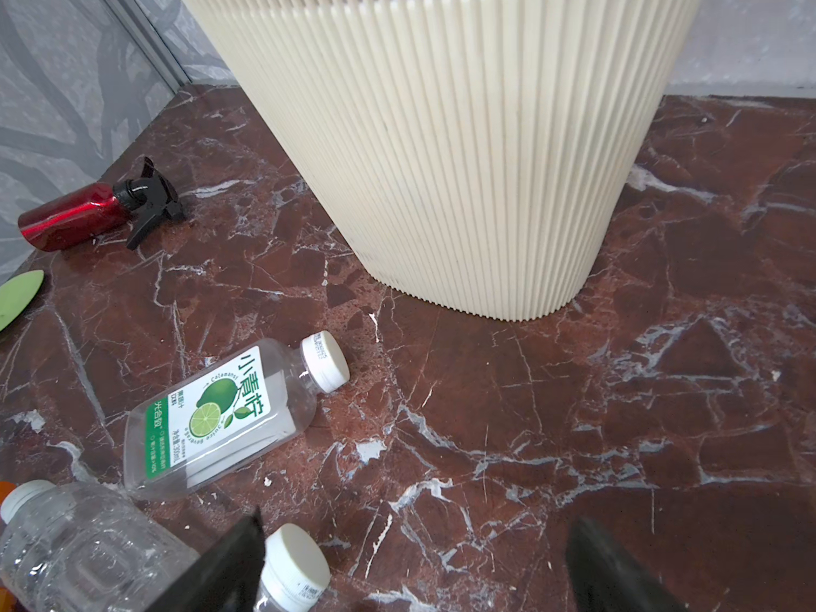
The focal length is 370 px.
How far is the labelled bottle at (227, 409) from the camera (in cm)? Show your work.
Actual span ≈ 7.0 cm
Edge pixels: (206, 369), (253, 458)
Span in pixels = √((253 − 206)² + (458 − 369)²) = 101 px
Depth = focal length × actual span / span in pixels = 370 × 7.0 / 101 = 25.6 cm
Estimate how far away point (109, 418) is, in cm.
32.2
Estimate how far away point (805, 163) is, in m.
0.27
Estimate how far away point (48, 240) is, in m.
0.44
